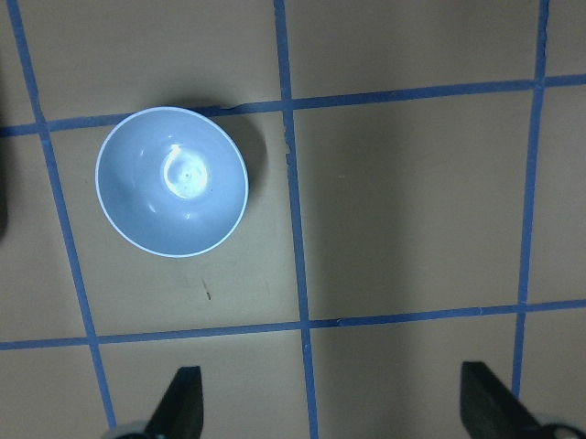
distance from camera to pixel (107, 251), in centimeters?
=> about 45.4 centimeters
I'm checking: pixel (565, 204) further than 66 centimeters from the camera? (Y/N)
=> N
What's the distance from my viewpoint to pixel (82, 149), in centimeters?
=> about 42.4 centimeters
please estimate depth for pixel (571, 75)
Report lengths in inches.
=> about 15.8 inches
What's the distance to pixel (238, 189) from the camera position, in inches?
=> about 15.7 inches
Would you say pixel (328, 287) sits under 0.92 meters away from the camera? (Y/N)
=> Y
